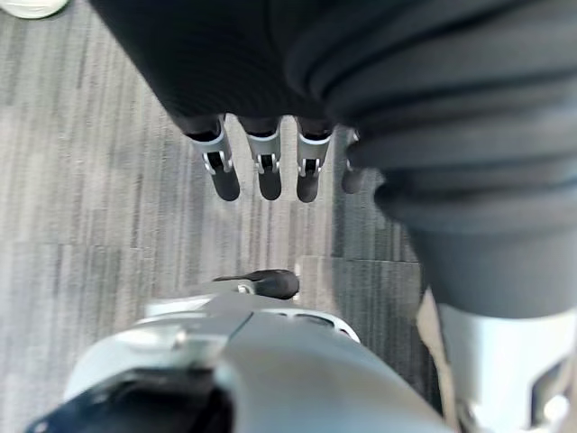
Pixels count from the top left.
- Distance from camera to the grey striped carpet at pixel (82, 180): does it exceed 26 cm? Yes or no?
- Yes
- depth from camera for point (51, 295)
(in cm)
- Approximately 54.9 cm.
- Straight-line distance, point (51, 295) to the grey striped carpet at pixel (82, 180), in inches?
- My estimate is 9.4 in.
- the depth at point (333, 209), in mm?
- Its depth is about 615 mm.
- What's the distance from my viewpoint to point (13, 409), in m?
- It's roughly 0.534 m from the lens.
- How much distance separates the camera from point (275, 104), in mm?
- 80 mm from the camera.
